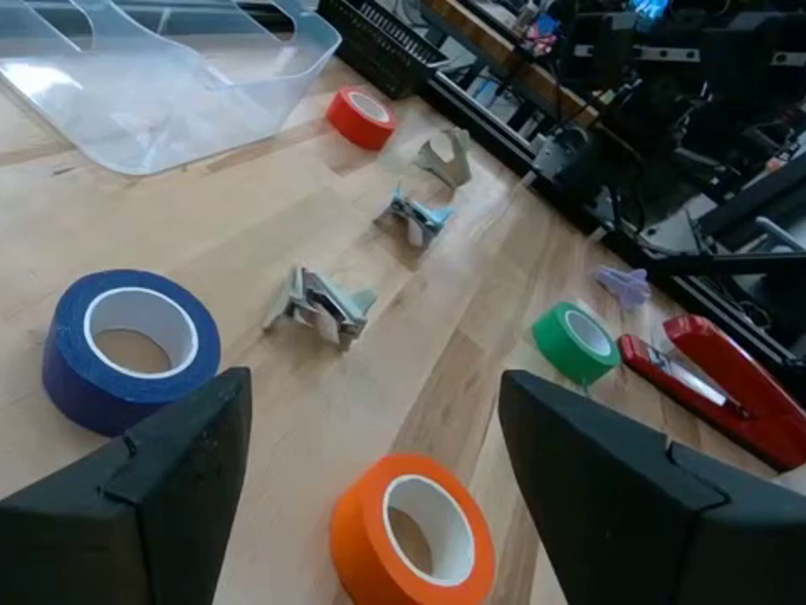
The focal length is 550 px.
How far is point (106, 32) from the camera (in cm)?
24.8
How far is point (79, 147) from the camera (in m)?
0.295
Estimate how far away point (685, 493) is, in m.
0.061
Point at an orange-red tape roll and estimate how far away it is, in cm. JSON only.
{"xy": [408, 484], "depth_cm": 22.8}
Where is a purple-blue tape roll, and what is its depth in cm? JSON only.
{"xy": [106, 395], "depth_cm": 18.4}
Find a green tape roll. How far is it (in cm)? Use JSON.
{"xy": [576, 343], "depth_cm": 39.1}
